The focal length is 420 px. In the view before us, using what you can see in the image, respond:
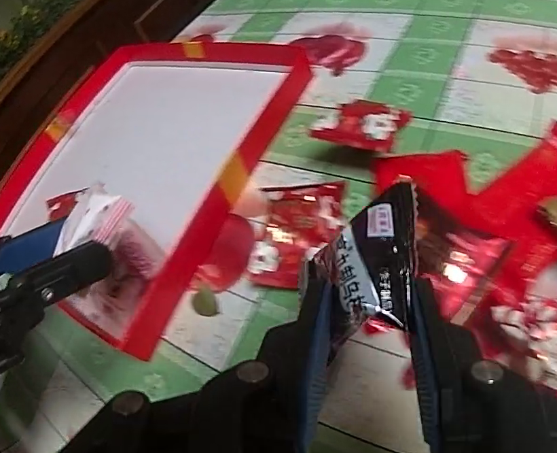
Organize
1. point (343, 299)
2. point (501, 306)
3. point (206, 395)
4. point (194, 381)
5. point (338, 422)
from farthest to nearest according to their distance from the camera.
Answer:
1. point (194, 381)
2. point (338, 422)
3. point (501, 306)
4. point (343, 299)
5. point (206, 395)

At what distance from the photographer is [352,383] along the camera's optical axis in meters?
0.196

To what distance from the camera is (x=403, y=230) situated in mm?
113

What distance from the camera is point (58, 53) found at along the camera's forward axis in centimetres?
93.3

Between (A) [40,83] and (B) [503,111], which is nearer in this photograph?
(B) [503,111]

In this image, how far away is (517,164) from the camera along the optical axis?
7.86 inches

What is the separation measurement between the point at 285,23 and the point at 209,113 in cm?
14.7

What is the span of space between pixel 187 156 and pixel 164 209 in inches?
2.00

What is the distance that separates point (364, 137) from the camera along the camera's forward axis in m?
0.235

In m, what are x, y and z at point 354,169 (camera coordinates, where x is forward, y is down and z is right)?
(0.267, -0.037, 0.049)

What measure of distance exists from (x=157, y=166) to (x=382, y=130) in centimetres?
19.1

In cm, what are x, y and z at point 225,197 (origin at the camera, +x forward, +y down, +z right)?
(27.7, -1.9, -3.6)

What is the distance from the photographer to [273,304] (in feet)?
0.778

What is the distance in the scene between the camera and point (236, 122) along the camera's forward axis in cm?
33.2

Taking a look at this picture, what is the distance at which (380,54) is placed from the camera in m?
0.325

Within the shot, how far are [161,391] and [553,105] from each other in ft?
1.038

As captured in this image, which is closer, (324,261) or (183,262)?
(324,261)

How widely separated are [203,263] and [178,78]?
0.731ft

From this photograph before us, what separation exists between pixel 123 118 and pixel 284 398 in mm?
385

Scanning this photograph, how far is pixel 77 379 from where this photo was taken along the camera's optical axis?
0.858 feet

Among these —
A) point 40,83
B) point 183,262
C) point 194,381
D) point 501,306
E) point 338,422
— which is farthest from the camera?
point 40,83

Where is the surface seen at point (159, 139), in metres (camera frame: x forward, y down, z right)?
(0.355, -0.074, -0.107)

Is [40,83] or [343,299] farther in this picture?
[40,83]
